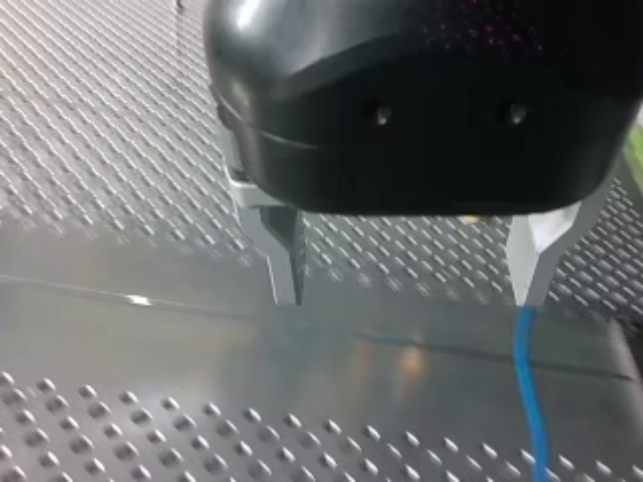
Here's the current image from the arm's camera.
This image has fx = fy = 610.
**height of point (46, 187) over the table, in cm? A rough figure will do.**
0

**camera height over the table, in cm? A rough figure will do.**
25

